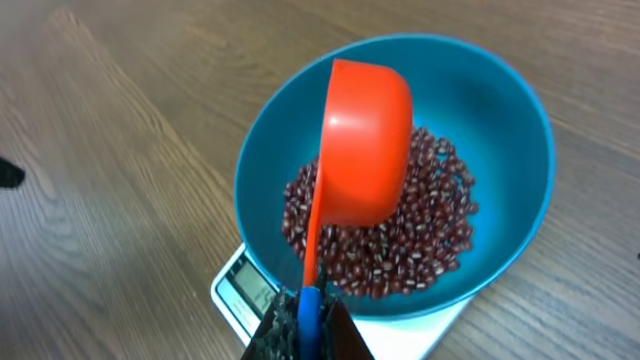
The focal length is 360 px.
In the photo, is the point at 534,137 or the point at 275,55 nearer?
the point at 534,137

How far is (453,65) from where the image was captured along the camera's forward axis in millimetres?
214

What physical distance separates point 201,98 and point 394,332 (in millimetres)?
340

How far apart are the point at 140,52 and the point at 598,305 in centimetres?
59.6

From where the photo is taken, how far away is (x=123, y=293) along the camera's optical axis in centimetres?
33.6

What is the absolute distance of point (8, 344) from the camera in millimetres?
357

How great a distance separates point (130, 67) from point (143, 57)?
0.024 metres

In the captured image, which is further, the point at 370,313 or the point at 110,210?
the point at 110,210

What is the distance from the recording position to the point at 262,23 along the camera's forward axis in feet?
1.493

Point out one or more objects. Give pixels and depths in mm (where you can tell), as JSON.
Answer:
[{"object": "scoop", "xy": [360, 141]}, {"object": "scale", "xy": [242, 289], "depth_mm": 280}]

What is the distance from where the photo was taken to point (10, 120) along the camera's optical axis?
0.567 m

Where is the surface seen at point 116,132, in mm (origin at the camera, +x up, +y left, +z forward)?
(62, 262, 455)

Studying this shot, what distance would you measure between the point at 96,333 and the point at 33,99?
1.472 ft

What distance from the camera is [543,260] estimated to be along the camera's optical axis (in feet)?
0.768

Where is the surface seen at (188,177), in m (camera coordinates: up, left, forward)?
(0.003, 0.139, 0.376)

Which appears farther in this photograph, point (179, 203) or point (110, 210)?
point (110, 210)

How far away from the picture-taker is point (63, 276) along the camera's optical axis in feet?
1.223

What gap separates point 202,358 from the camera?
0.923ft
